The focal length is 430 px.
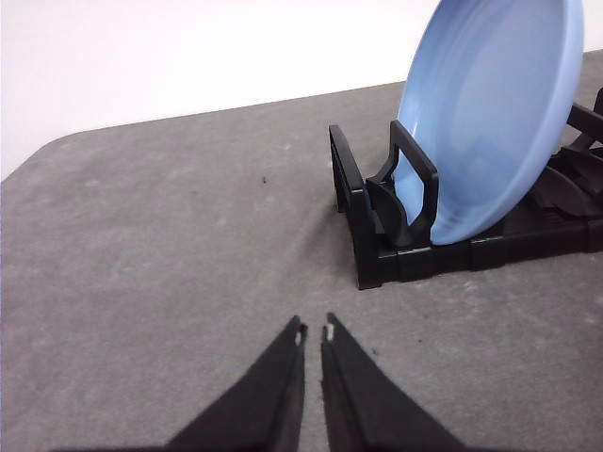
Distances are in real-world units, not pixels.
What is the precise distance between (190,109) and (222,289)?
0.46 metres

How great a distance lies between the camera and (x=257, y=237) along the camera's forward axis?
372 millimetres

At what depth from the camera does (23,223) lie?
0.45 meters

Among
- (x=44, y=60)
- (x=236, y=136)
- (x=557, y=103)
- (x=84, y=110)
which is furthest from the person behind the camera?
(x=84, y=110)

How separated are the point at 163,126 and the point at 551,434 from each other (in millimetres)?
630

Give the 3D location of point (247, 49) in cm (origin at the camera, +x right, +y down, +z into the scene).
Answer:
(-10.1, -26.7, 65.2)

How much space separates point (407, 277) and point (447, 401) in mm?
94

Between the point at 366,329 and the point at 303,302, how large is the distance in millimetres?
50

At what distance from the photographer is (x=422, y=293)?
29.0cm

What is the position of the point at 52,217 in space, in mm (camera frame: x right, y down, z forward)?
(-276, -9, 454)

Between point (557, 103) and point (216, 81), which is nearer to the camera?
point (557, 103)

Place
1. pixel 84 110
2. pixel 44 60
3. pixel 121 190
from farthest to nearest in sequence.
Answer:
pixel 84 110, pixel 44 60, pixel 121 190

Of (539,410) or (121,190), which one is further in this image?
(121,190)

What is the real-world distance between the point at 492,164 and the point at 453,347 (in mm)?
122

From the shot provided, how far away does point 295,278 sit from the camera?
1.050 feet

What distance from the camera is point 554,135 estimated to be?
0.689ft

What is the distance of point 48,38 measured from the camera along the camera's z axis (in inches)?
24.37

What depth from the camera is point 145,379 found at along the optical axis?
260 millimetres

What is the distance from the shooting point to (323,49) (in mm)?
663

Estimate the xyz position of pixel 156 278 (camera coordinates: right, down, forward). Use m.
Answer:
(-0.125, 0.042, 0.342)

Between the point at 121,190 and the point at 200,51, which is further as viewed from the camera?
the point at 200,51

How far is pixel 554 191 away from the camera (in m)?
0.33

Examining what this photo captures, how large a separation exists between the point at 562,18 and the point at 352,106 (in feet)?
1.43
